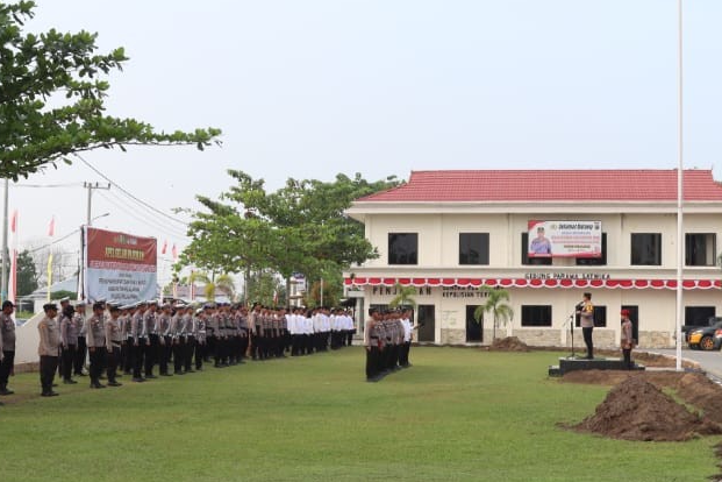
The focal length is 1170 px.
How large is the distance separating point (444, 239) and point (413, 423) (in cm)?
3874

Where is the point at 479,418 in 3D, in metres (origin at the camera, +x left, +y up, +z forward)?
(-1.70, -2.55, 16.66)

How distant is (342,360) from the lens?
3658 cm

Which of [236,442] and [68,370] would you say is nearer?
[236,442]

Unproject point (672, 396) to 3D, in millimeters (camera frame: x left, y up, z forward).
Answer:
(-5713, -2848, 21266)

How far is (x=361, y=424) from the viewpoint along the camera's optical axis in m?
15.8

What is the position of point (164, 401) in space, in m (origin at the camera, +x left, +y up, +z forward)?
(3.27, -2.67, 19.43)

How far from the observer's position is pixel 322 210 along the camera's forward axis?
62.3m

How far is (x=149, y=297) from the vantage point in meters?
38.9

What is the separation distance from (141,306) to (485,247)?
29.5 m

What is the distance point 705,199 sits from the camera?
51893mm

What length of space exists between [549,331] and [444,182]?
8.79 meters

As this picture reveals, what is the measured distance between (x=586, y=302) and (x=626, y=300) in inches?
930

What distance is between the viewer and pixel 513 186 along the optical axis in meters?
55.4

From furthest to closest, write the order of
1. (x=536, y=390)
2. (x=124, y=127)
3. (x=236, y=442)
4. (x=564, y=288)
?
(x=564, y=288)
(x=536, y=390)
(x=124, y=127)
(x=236, y=442)

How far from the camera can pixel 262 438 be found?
13974 millimetres

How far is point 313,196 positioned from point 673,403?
148 feet

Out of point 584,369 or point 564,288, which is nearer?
point 584,369

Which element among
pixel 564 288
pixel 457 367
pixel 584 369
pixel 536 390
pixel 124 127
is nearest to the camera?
pixel 124 127

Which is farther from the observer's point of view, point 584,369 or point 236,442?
point 584,369

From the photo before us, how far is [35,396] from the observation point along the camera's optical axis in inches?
808

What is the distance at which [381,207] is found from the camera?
5415 centimetres

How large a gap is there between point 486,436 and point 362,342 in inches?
1610
